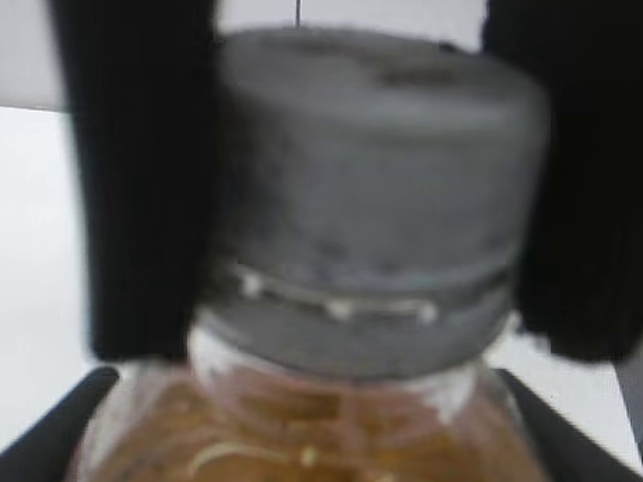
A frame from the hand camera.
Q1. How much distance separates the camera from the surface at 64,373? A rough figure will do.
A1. ~34 cm

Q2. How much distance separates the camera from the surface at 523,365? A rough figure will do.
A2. ~36 cm

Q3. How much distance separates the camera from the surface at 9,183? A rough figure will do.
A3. ~53 cm

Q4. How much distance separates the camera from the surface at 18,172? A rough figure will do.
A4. ~55 cm

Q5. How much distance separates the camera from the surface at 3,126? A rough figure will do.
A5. ~64 cm

